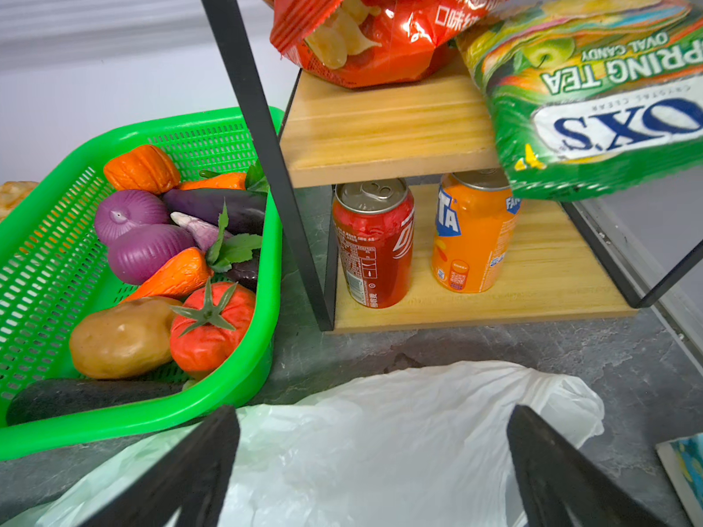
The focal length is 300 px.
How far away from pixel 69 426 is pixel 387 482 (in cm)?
17.2

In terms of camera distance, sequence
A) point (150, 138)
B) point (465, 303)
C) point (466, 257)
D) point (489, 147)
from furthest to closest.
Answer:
point (150, 138), point (465, 303), point (466, 257), point (489, 147)

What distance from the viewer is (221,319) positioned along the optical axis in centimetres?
23.8

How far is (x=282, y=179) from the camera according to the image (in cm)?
15.6

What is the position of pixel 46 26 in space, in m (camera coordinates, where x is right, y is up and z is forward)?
(-0.353, 0.258, 0.362)

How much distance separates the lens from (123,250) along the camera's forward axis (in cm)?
30.2

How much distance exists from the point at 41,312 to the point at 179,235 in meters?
0.129

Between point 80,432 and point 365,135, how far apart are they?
215 millimetres

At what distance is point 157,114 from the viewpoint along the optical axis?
17.06 inches

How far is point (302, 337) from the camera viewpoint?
0.291m

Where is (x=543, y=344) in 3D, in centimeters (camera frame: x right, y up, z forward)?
(17.2, -6.8, 25.5)

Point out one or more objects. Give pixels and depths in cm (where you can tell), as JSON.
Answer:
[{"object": "green basket", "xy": [15, 297]}, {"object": "white plastic bag", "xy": [379, 456], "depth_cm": 16.4}]

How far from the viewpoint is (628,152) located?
106mm

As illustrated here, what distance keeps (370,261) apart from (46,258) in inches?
12.73

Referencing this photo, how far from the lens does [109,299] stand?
0.348m

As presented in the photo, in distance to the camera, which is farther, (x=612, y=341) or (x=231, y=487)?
(x=612, y=341)

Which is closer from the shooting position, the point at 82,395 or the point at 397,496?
the point at 397,496

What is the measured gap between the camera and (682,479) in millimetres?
175
